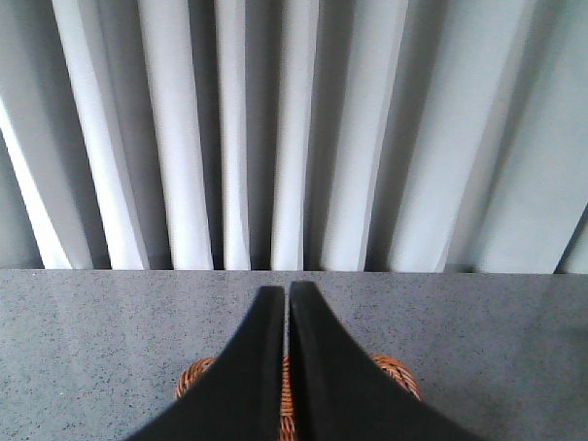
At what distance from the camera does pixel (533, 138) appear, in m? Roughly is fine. 0.61 metres.
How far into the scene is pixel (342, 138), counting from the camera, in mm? 601 millimetres.
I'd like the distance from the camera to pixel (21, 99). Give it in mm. 549 millimetres.
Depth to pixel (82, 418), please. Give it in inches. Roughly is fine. 21 inches.
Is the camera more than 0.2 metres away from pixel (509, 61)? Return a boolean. True
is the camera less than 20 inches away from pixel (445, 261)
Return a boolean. False
